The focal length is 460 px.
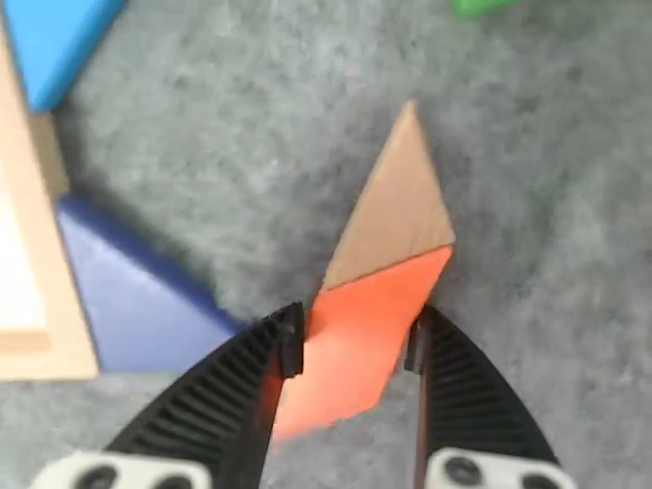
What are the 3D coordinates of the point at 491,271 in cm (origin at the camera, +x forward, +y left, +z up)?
(11.7, -4.3, -0.8)

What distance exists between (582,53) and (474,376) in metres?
0.071

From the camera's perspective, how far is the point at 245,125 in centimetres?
10.5

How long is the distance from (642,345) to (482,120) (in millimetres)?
76

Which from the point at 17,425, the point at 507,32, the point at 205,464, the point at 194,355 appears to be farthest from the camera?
the point at 17,425

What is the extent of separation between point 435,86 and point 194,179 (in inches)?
2.33

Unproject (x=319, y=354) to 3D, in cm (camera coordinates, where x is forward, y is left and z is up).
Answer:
(12.1, 0.0, -3.0)

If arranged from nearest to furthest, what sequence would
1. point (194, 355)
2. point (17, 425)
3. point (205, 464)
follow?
point (205, 464)
point (194, 355)
point (17, 425)

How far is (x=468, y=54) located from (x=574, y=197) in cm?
4.2

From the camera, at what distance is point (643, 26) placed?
94 millimetres

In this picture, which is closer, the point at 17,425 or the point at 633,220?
the point at 633,220

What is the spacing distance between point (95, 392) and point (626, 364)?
0.491 ft

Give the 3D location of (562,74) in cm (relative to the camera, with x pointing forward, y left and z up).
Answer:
(9.8, -5.1, 3.5)

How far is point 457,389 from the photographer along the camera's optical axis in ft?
0.299

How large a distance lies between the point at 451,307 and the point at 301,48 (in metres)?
0.073

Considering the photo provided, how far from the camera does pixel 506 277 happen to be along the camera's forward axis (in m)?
0.117

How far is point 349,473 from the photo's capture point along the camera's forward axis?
144mm

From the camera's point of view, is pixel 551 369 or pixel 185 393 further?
pixel 551 369

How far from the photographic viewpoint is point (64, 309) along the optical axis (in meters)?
0.115

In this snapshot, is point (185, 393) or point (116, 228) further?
point (116, 228)

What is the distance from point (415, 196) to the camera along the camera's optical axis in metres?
0.105

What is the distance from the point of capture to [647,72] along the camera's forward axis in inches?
3.82

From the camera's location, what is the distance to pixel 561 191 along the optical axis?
108 millimetres
